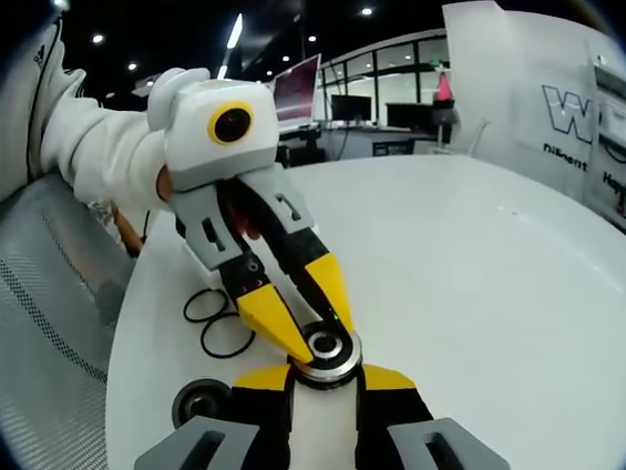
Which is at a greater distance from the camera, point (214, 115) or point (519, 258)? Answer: point (519, 258)
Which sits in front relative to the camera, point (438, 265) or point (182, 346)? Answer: point (182, 346)
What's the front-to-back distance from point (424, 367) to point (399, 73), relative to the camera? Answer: 107.9 in
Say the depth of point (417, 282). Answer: 7.5 in
